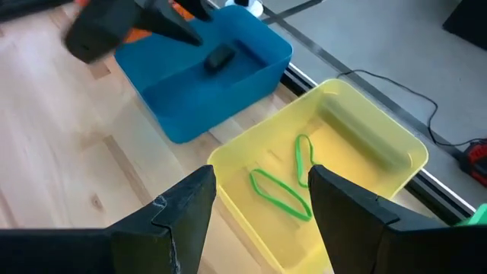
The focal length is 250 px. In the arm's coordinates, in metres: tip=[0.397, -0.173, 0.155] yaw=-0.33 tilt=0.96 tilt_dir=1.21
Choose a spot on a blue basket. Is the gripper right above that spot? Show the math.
Blue basket: pixel (192, 98)
Where the gripper would land: (247, 247)
Error right in the picture ≈ -0.073 m
Error up in the picture ≈ 0.183 m
Picture right, in the arm's axes = (cos(yaw), sin(yaw)) = (cos(-0.33), sin(-0.33)) = (0.946, -0.324)
Picture up, in the arm's axes = (-sin(yaw), cos(yaw)) = (0.324, 0.946)
Move = error right · picture right + error up · picture up = -0.073 · (0.946, -0.324) + 0.183 · (0.324, 0.946) = (-0.010, 0.197) m
New position = tip + move = (0.397, -0.173) + (-0.010, 0.197) = (0.387, 0.024) m
Length of the move = √((-0.010)² + 0.197²) = 0.197 m
Lined up (within 0.02 m)? 0.197 ≥ 0.02, so no
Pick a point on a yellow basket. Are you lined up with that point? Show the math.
Yellow basket: pixel (370, 151)
Where the gripper would land: (247, 247)
Error right in the picture ≈ 0.146 m
Error up in the picture ≈ 0.102 m
Picture right, in the arm's axes = (cos(yaw), sin(yaw)) = (cos(-0.33), sin(-0.33)) = (0.946, -0.324)
Picture up, in the arm's axes = (-sin(yaw), cos(yaw)) = (0.324, 0.946)
Move = error right · picture right + error up · picture up = 0.146 · (0.946, -0.324) + 0.102 · (0.324, 0.946) = (0.171, 0.049) m
New position = tip + move = (0.397, -0.173) + (0.171, 0.049) = (0.568, -0.124) m
Length of the move = √(0.171² + 0.049²) = 0.178 m
Lined up (within 0.02 m)? 0.178 ≥ 0.02, so no
